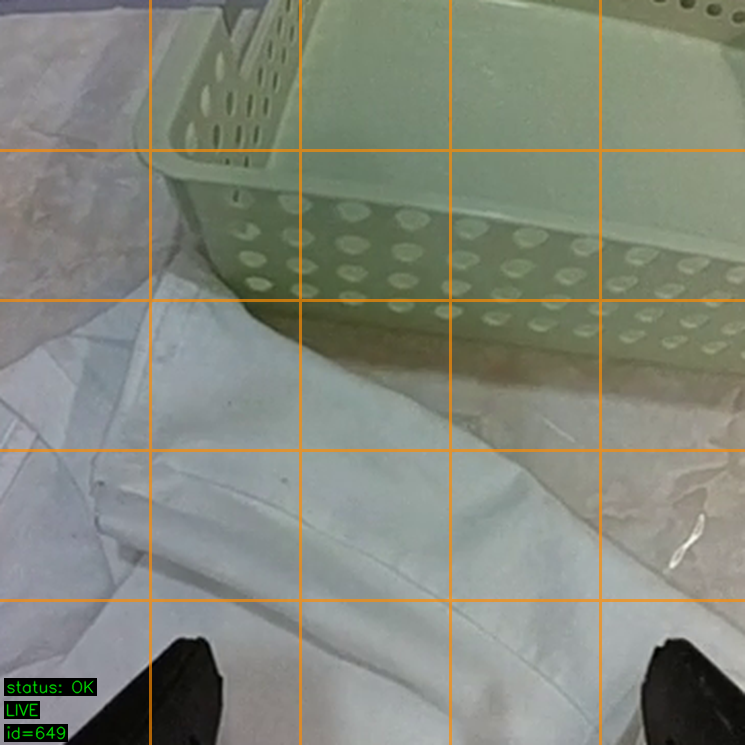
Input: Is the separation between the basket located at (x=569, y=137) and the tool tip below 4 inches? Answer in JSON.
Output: {"answer": false}
